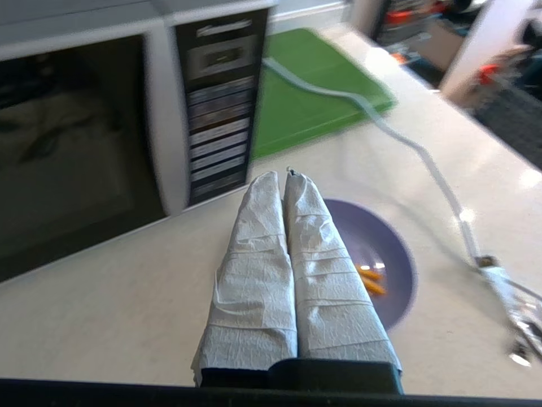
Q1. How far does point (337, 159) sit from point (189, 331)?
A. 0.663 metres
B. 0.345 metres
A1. B.

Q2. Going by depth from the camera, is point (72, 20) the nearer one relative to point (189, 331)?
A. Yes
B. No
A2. A.

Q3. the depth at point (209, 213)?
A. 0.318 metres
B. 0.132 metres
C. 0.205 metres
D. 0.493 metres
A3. D.

